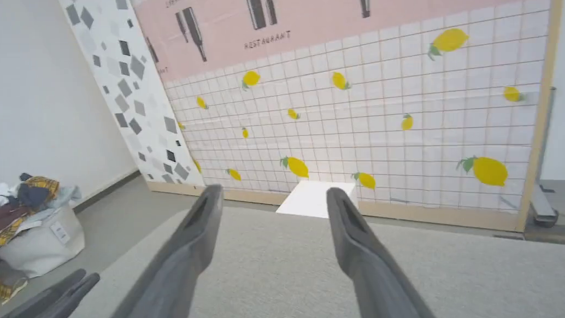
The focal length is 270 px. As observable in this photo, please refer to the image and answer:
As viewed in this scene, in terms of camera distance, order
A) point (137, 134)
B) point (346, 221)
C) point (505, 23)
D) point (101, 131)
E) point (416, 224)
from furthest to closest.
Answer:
point (101, 131) > point (137, 134) > point (416, 224) > point (505, 23) > point (346, 221)

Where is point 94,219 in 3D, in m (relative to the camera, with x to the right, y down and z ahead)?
(-1.168, 0.380, 1.586)

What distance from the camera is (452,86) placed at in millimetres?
714

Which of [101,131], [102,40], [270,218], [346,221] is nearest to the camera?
[346,221]

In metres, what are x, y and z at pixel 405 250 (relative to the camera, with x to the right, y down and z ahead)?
(0.165, 0.123, 0.367)

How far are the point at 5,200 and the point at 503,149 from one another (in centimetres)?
194.5

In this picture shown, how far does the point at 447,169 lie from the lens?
0.81 m

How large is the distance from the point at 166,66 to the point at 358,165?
0.89m

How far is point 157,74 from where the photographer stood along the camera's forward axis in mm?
1185

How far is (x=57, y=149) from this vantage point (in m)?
1.54

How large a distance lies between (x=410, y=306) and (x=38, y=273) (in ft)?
5.56

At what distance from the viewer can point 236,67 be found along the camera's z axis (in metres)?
0.98

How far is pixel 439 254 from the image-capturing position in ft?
1.15

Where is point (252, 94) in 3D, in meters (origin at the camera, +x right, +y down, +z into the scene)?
(-0.108, -0.237, 0.997)

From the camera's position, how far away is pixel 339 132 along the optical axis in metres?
0.91

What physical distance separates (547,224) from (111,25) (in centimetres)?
173.8

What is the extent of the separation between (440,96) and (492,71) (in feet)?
0.39

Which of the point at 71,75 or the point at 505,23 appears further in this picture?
the point at 71,75

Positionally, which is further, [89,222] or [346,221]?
[89,222]

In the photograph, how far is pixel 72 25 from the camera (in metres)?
1.30

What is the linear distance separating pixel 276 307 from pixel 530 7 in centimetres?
77.5

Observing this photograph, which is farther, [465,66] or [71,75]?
[71,75]

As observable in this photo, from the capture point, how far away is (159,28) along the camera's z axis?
105.7 centimetres
